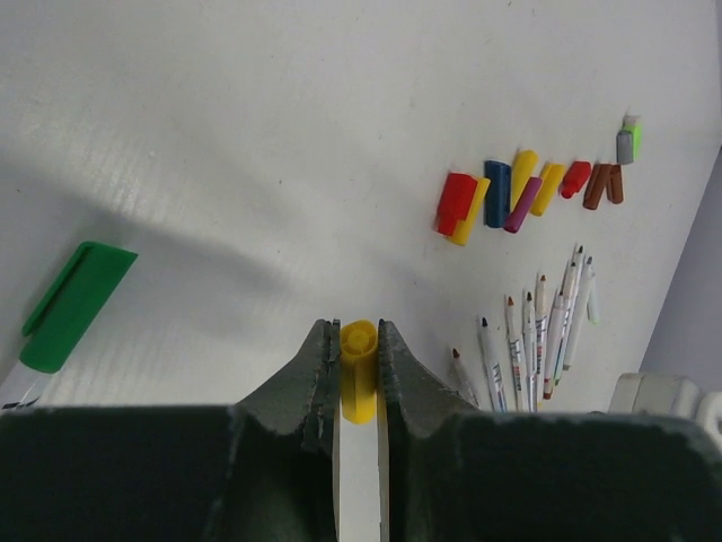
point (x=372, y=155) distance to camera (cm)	20.4
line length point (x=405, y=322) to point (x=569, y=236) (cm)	21.1
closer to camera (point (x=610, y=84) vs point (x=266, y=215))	point (x=266, y=215)
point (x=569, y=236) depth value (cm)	38.0
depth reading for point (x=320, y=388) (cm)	8.7
